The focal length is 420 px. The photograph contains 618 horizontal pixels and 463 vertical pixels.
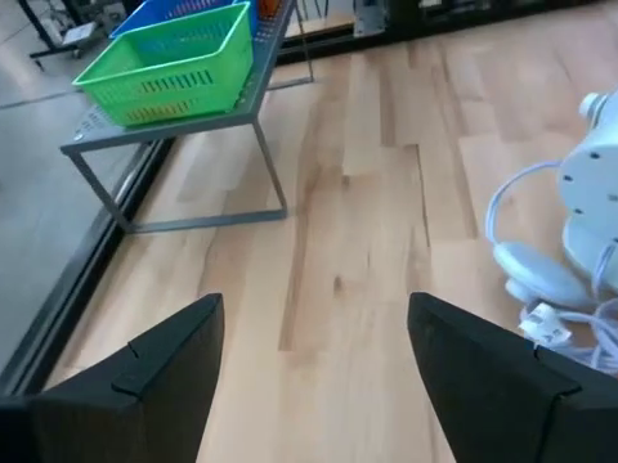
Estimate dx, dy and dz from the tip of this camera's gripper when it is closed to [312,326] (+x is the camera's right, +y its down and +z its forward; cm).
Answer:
(0.0, 6.2, 25.2)

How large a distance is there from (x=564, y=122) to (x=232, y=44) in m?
0.361

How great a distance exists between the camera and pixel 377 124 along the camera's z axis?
54.5 centimetres

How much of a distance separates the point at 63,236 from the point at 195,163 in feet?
5.842

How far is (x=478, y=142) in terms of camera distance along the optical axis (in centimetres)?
47.7

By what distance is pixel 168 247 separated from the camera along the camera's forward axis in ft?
1.551

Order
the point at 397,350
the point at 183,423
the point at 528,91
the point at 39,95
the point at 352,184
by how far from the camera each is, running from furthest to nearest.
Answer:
the point at 39,95, the point at 528,91, the point at 352,184, the point at 397,350, the point at 183,423

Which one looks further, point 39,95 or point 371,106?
point 39,95

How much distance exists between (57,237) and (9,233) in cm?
37.2

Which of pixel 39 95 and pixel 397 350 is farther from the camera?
pixel 39 95

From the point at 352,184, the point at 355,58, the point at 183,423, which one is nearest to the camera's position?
the point at 183,423

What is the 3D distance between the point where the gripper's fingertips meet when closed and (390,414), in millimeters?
225

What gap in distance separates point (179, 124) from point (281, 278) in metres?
0.175

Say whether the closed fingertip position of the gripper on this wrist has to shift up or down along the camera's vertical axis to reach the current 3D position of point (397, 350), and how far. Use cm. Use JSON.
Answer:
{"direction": "down", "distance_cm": 7.3}

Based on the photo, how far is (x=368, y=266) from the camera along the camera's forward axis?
0.392 meters

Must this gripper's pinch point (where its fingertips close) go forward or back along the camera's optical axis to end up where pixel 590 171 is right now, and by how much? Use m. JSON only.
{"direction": "forward", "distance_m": 0.148}

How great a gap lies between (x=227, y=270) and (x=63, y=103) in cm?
346.0

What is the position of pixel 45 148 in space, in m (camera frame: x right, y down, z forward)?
(-1.796, -0.567, 2.708)

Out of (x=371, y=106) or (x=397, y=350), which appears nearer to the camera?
(x=397, y=350)

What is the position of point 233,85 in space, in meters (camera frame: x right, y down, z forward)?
(-0.067, -0.130, 0.367)

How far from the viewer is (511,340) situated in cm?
8.1

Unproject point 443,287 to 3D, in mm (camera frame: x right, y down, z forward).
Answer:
(113, 47, 359)

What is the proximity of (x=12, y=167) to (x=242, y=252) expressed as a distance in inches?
115.64

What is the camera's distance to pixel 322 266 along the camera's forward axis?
40.4 centimetres

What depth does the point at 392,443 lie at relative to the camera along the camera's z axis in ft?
0.934

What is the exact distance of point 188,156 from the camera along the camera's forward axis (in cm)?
59.7

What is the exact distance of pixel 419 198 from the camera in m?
0.438
